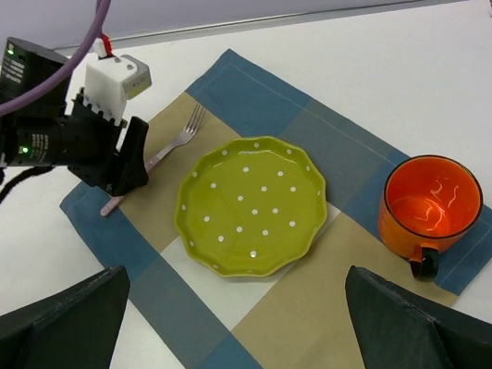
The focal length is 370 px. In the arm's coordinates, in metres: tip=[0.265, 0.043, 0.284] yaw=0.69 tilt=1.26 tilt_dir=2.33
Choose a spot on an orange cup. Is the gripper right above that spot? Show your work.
Orange cup: at (432, 203)
Where the gripper would land: (292, 336)
Offset right in the image ≈ 0.167 m
Offset up in the image ≈ 0.138 m
Image right, in the arm's axes = (cos(yaw), sin(yaw)) = (cos(0.69), sin(0.69)) = (0.771, 0.637)
Image up, in the arm's axes = (-sin(yaw), cos(yaw)) = (-0.637, 0.771)
Move = offset right * image right + offset up * image up = 0.167 * (0.771, 0.637) + 0.138 * (-0.637, 0.771) = (0.041, 0.213) m
Target = tip + move = (0.265, 0.043) + (0.041, 0.213) = (0.306, 0.256) m
Distance to move = sqrt(0.041^2 + 0.213^2) = 0.217 m
Lined up (within 0.02 m)? 0.217 >= 0.02, so no
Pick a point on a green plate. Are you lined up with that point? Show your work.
Green plate: at (251, 215)
Where the gripper would land: (292, 336)
Offset right in the image ≈ -0.044 m
Offset up in the image ≈ 0.148 m
Image right, in the arm's axes = (cos(yaw), sin(yaw)) = (cos(0.69), sin(0.69)) = (0.771, 0.637)
Image up, in the arm's axes = (-sin(yaw), cos(yaw)) = (-0.637, 0.771)
Move = offset right * image right + offset up * image up = -0.044 * (0.771, 0.637) + 0.148 * (-0.637, 0.771) = (-0.128, 0.086) m
Target = tip + move = (0.265, 0.043) + (-0.128, 0.086) = (0.137, 0.129) m
Distance to move = sqrt((-0.128)^2 + 0.086^2) = 0.154 m
Lined up (within 0.02 m)? 0.154 >= 0.02, so no
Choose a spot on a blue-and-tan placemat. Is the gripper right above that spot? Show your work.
Blue-and-tan placemat: at (267, 344)
Where the gripper would land: (292, 336)
Offset right in the image ≈ -0.028 m
Offset up in the image ≈ -0.009 m
Image right, in the arm's axes = (cos(yaw), sin(yaw)) = (cos(0.69), sin(0.69)) = (0.771, 0.637)
Image up, in the arm's axes = (-sin(yaw), cos(yaw)) = (-0.637, 0.771)
Move = offset right * image right + offset up * image up = -0.028 * (0.771, 0.637) + (-0.009) * (-0.637, 0.771) = (-0.016, -0.025) m
Target = tip + move = (0.265, 0.043) + (-0.016, -0.025) = (0.249, 0.018) m
Distance to move = sqrt((-0.016)^2 + (-0.025)^2) = 0.030 m
Lined up (within 0.02 m)? 0.030 >= 0.02, so no
